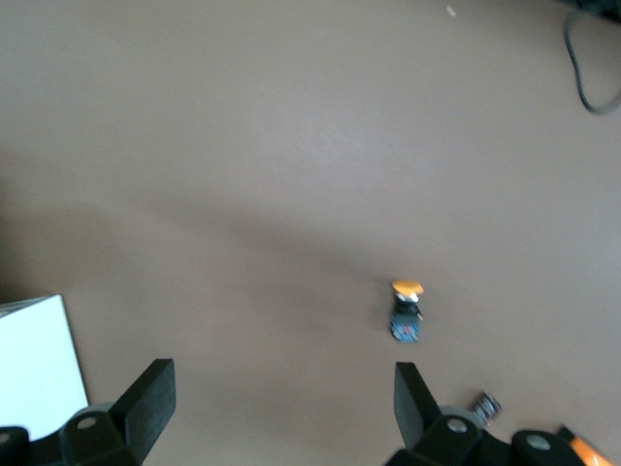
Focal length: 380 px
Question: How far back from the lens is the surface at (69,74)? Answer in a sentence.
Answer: From where the picture was taken, the surface at (69,74) is about 50.6 cm away.

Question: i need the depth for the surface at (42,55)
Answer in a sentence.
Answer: Along the camera's viewing axis, the surface at (42,55) is 50.3 cm out.

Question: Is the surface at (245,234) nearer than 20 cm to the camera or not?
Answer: No

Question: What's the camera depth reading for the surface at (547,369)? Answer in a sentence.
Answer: Along the camera's viewing axis, the surface at (547,369) is 54.5 cm out.

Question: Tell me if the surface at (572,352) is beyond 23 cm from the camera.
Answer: Yes

